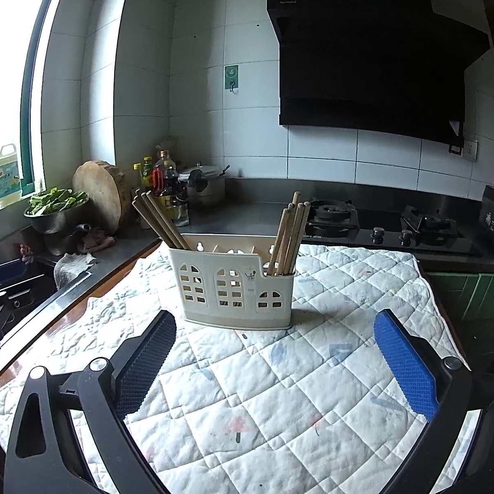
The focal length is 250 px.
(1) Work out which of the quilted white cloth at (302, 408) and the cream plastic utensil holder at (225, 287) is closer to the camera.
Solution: quilted white cloth
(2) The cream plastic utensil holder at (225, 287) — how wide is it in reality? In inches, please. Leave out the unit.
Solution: 7.1
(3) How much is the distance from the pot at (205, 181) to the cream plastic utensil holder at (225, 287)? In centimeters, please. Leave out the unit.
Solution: 75.3
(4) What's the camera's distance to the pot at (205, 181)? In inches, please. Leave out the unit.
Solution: 39.7
